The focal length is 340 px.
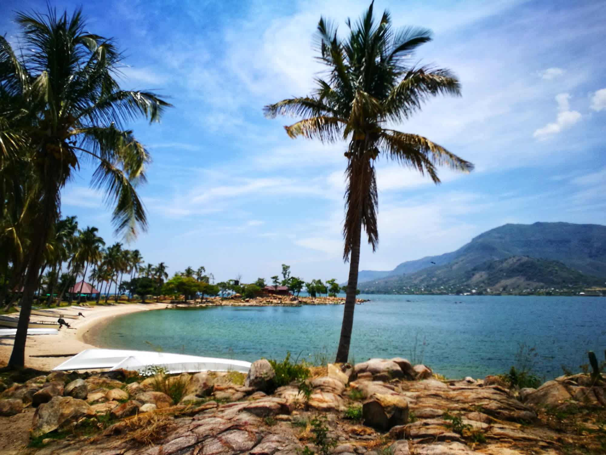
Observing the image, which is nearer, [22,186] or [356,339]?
[22,186]

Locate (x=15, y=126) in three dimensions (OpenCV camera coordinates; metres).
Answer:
(-7.82, -2.75, 9.30)

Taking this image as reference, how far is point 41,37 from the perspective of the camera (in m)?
9.66

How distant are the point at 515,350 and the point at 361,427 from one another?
74.9 ft

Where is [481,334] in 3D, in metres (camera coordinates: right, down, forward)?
(16.66, 10.00, 31.89)

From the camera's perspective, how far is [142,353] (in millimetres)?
12250

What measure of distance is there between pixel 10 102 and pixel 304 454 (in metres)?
11.9

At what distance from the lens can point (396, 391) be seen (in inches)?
274

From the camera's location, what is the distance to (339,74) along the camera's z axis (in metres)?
10.4

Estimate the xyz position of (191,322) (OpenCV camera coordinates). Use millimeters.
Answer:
(-15154, 12848, 46500)

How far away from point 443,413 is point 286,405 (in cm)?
245

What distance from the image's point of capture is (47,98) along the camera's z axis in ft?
28.0

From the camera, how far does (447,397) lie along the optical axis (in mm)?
6480

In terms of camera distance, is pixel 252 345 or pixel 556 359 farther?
pixel 252 345

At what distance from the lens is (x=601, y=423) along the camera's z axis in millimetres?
5203

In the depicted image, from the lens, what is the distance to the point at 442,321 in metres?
48.0

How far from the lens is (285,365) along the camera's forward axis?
7254 millimetres

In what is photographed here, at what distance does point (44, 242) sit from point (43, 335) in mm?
18587

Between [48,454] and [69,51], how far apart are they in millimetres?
10325

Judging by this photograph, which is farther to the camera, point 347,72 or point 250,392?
point 347,72

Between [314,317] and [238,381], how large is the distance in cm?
5184

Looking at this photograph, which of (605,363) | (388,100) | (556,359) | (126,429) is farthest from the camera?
(556,359)

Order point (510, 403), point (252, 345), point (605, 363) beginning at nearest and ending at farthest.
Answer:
point (510, 403)
point (605, 363)
point (252, 345)
